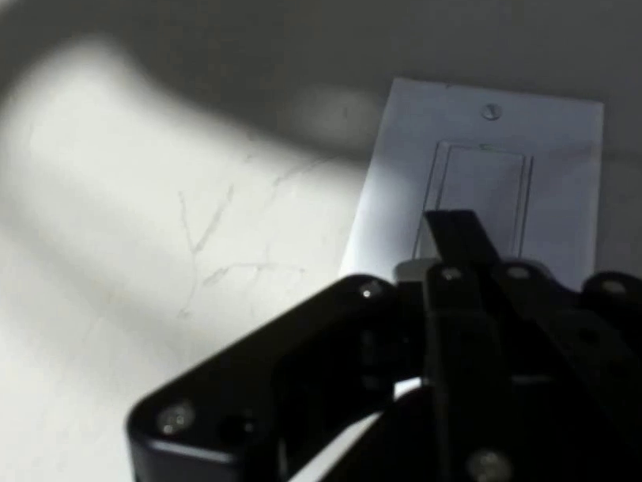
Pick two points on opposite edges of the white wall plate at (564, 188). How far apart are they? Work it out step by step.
Physical size ~ 8.1 cm
Edges: (366, 176), (599, 192)
Apparent size = sqrt((599 - 366)**2 + (192 - 176)**2) = 234 px
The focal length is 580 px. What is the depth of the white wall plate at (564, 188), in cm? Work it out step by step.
Depth = focal length * physical size / apparent size = 580 * 8.1 / 234 = 20.1 cm
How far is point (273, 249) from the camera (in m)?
0.206
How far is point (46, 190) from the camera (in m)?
0.231
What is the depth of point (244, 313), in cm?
19.6
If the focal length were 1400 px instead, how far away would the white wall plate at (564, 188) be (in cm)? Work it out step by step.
Depth = focal length * physical size / apparent size = 1400 * 8.1 / 234 = 48.5 cm
